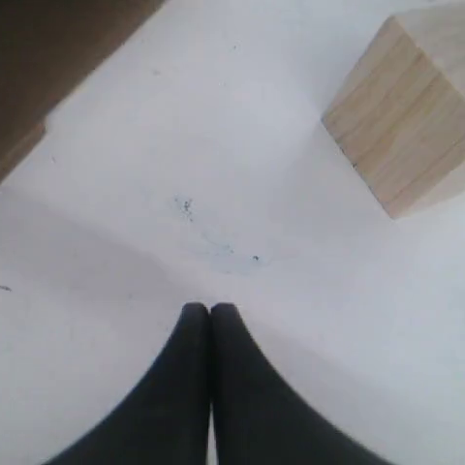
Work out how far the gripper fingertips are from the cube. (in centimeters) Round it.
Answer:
12 centimeters
